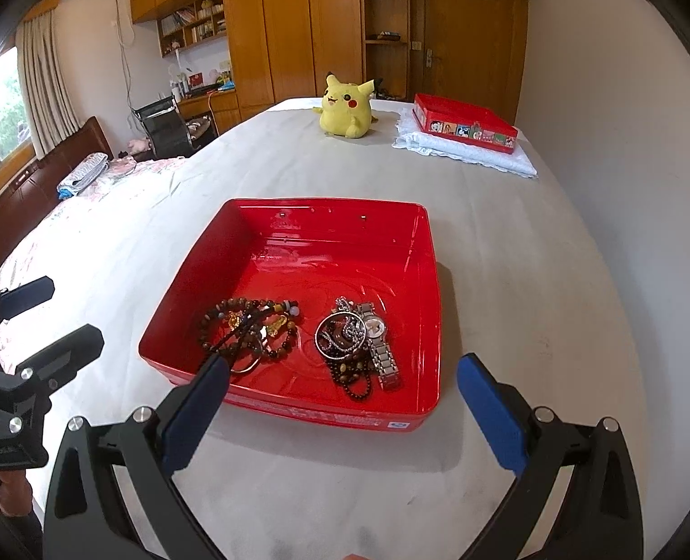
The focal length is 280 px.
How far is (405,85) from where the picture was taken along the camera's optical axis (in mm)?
1797

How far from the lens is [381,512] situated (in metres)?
0.159

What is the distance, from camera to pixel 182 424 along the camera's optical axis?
0.216 feet

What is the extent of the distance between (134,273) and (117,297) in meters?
0.049

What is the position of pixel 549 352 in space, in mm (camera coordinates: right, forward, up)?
(229, 241, -80)

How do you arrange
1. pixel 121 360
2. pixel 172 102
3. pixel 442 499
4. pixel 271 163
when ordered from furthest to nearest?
pixel 172 102 > pixel 271 163 > pixel 121 360 > pixel 442 499

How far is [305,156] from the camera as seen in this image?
0.545 meters

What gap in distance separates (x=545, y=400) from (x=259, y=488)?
27.9cm

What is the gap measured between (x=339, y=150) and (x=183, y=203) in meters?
0.345

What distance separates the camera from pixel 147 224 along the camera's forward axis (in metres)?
0.422

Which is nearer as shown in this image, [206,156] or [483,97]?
[206,156]

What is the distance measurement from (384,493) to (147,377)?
26.4cm

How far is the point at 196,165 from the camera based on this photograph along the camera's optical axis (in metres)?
0.571

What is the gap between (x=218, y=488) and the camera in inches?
6.62

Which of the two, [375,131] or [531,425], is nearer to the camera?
[531,425]

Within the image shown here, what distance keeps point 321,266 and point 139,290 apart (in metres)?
0.265

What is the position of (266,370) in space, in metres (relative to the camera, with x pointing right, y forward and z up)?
(-0.075, 0.248, -0.087)

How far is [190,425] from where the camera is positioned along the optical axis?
0.070 m

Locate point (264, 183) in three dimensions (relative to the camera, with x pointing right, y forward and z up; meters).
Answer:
(-0.148, 0.475, 0.178)

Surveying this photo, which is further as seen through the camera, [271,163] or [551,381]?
[271,163]

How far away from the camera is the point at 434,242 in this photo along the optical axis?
356 millimetres

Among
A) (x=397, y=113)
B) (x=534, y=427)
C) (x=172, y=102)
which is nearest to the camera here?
(x=534, y=427)

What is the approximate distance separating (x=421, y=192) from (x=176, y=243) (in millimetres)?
410
